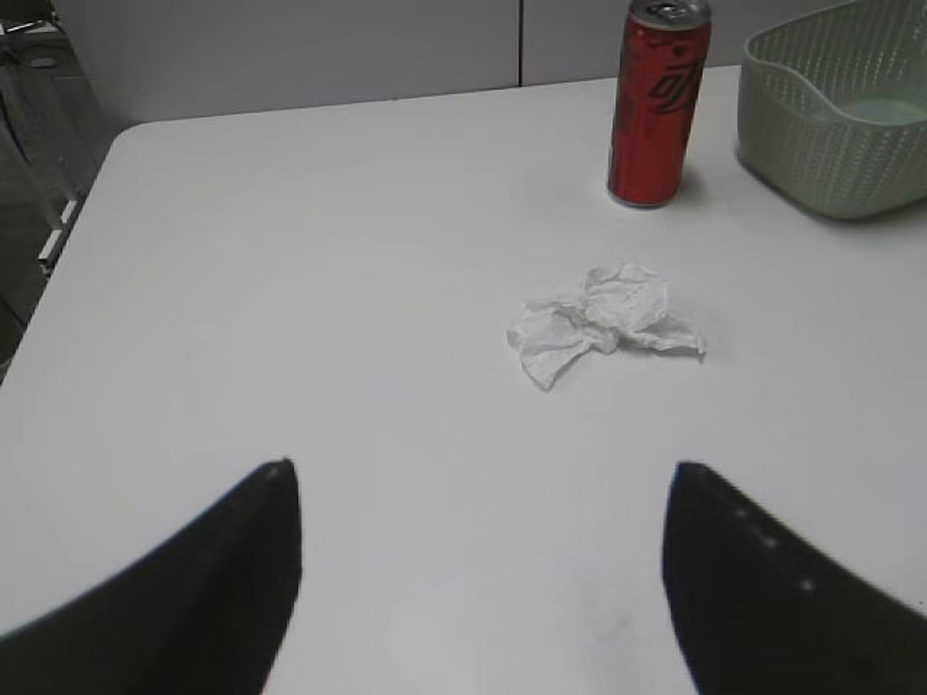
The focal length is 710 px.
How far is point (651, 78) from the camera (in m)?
0.471
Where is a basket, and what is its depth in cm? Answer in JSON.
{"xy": [863, 49], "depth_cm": 59.1}
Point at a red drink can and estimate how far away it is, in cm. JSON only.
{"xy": [668, 35], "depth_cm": 44.8}
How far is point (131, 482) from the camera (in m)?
0.397
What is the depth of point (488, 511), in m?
0.374
